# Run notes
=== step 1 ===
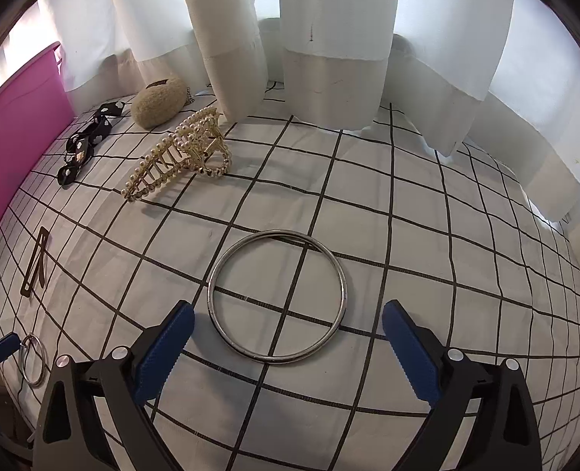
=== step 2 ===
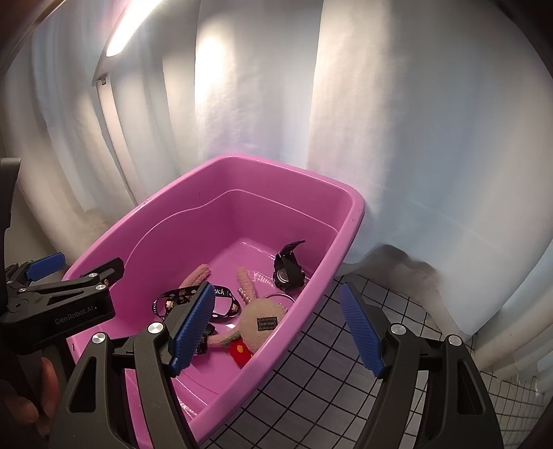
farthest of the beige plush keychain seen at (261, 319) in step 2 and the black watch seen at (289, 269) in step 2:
black watch
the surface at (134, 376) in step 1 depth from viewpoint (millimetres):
52
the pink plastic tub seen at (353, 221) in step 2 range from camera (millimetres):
209
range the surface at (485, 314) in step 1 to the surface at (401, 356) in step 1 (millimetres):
82
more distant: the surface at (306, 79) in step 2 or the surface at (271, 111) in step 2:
surface at (271, 111) in step 2
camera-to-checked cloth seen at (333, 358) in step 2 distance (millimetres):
276
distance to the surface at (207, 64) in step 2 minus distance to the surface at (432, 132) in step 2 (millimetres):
40
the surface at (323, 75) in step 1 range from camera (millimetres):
141
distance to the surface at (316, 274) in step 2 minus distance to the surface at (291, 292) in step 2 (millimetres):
-187
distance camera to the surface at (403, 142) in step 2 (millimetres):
170
